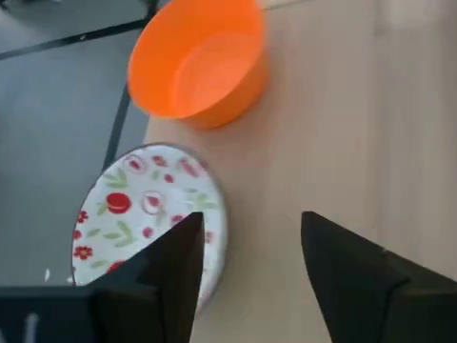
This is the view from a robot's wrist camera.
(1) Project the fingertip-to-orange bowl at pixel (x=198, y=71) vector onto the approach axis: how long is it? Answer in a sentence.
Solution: Along the tool axis, the orange bowl sits beyond the tool tip by 18.6cm.
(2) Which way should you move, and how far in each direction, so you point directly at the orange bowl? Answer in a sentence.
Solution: In the plane normal to the approach direction, the tool must move to align with the orange bowl by 3.6cm to the left and 4.8cm up.
